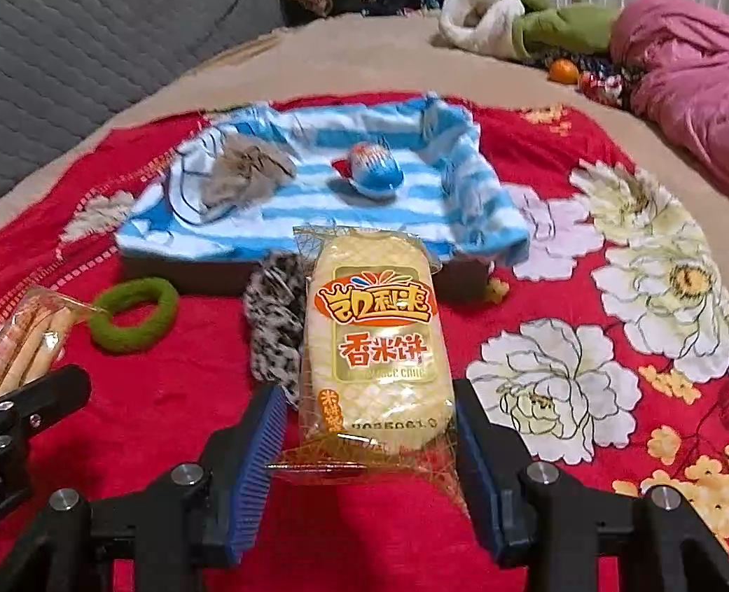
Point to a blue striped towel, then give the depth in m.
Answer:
(440,210), 0.389 m

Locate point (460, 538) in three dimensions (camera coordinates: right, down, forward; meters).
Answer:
(0.046, 0.119, 0.183)

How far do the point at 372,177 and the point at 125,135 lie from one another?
50.2 cm

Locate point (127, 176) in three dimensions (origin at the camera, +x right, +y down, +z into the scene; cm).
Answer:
(-29.8, -14.7, 46.7)

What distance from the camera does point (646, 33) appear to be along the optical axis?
55.0cm

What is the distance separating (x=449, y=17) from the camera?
95.0 cm

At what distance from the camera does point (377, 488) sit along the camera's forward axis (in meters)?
0.21

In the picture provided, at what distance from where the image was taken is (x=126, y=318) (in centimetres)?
31.5

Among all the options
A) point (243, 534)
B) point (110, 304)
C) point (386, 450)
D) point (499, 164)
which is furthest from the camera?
point (499, 164)

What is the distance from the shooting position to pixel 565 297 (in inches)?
11.35

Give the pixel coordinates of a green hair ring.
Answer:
(136,315)

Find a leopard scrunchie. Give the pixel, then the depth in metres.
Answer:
(274, 330), 0.251 metres

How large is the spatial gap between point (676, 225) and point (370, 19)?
148.2 cm

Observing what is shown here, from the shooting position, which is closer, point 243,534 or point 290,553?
point 243,534

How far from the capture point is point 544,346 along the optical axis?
26.6 cm

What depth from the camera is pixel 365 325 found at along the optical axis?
0.394 ft

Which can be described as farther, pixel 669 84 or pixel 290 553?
pixel 669 84

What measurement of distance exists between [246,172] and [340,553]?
35.2 centimetres

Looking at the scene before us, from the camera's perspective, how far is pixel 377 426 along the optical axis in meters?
0.10

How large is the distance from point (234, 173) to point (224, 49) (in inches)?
42.36

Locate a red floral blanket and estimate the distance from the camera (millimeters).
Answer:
[580,350], 253 millimeters
